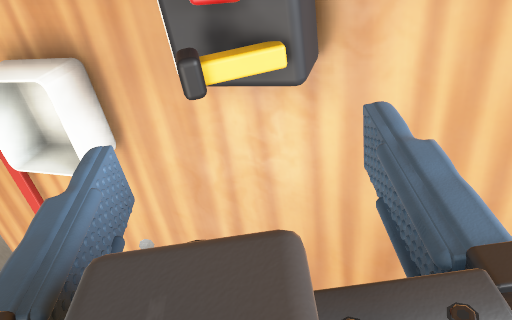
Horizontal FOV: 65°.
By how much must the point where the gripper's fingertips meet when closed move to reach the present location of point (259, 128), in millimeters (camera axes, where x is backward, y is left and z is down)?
(-217, -9, -27)

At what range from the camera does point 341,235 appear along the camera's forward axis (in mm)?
422

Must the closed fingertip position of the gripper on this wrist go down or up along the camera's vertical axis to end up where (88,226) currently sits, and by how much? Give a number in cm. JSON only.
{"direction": "down", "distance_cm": 2.2}

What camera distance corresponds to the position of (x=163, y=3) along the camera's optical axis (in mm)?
272

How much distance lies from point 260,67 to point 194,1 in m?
0.058

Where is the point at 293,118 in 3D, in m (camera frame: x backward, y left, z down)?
(-0.357, -0.033, -0.037)

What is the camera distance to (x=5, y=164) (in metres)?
0.531

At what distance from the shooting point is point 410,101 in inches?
12.35

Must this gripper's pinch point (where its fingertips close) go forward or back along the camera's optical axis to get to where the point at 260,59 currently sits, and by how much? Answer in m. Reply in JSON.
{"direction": "forward", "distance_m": 0.097}

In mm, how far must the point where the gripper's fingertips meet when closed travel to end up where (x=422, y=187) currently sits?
73

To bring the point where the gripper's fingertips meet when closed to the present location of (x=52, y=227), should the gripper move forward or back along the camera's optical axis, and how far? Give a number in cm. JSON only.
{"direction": "back", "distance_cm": 4.3}

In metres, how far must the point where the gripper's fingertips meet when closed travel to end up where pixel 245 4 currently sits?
0.136

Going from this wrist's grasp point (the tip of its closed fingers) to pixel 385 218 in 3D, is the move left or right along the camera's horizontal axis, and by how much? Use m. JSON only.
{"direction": "right", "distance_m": 0.048}

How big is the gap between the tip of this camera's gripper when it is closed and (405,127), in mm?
61

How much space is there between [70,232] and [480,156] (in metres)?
0.312

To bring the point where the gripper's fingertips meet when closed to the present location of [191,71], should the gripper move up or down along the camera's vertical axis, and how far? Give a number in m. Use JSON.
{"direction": "up", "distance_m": 0.052}

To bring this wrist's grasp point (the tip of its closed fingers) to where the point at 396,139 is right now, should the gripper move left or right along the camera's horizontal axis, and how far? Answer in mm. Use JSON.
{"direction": "right", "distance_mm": 49}

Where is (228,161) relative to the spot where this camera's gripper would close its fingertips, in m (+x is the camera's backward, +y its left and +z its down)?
(-0.254, 0.023, 0.004)

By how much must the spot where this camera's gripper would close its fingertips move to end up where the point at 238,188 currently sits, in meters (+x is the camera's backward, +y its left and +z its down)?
(-0.273, 0.013, 0.033)
